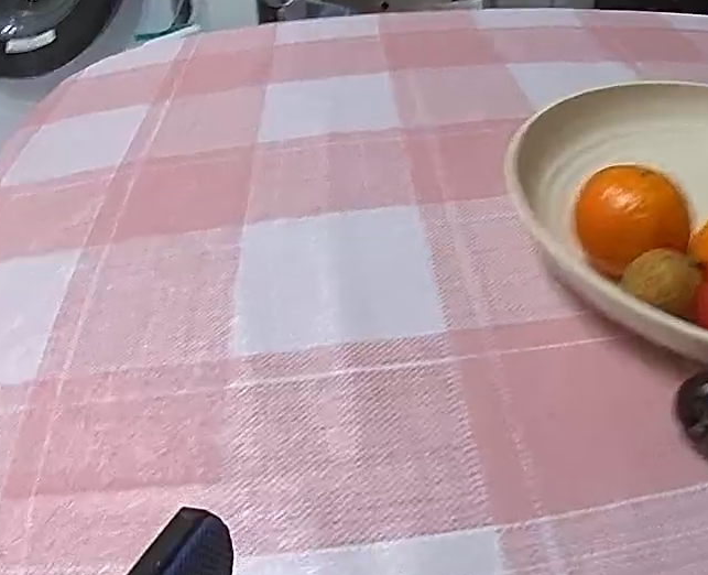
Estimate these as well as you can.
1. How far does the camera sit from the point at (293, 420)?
It's 20.2 cm away.
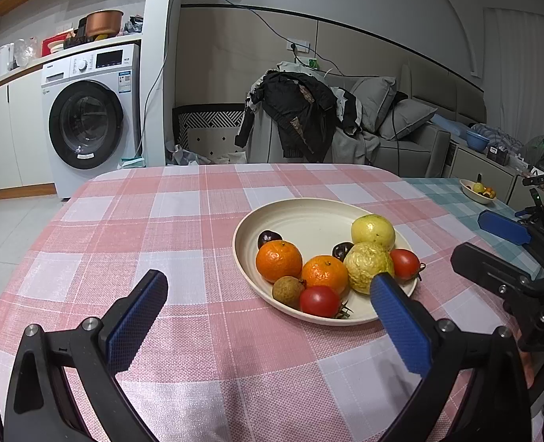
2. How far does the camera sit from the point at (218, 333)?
It's 17.8 cm away.
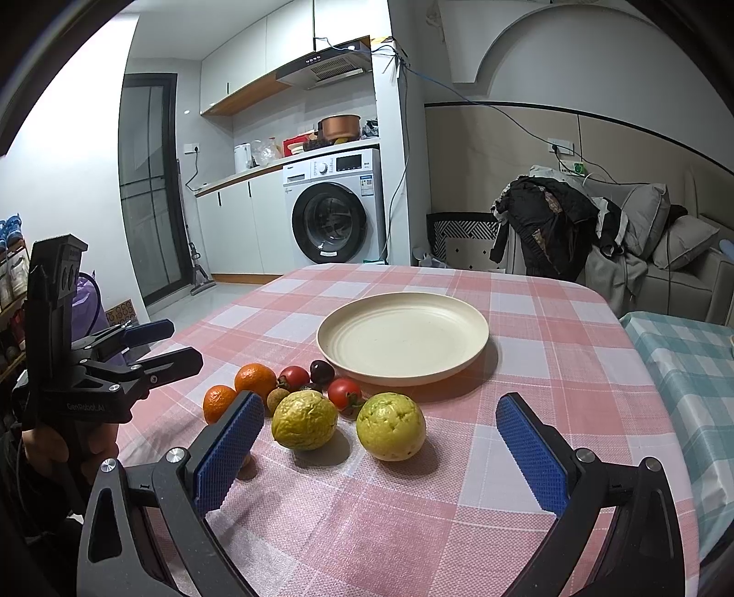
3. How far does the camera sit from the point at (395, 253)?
It's 146.6 cm away.
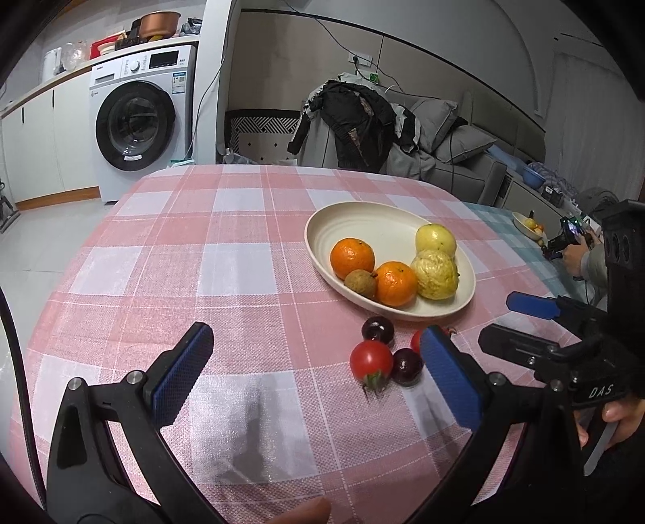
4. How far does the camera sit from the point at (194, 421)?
It's 11.5 cm away.
